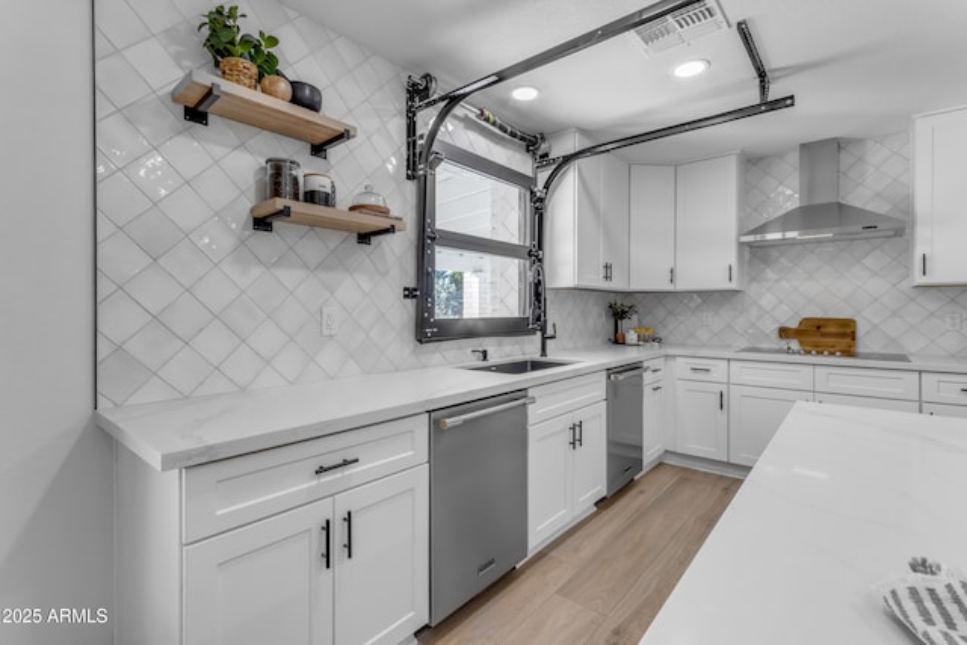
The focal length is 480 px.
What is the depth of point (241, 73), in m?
1.614
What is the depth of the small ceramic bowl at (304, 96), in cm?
179.5
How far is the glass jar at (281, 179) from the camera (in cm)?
179.1
